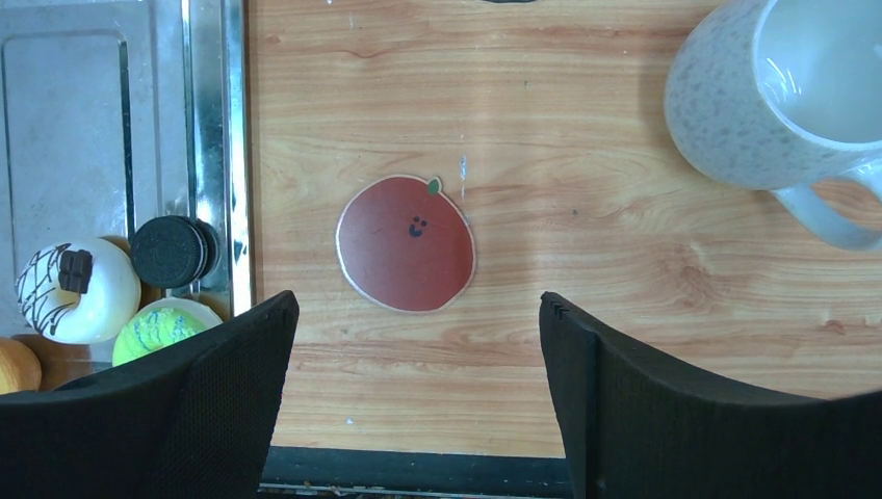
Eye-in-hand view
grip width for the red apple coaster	8 cm
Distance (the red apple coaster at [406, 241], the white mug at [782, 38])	23 cm
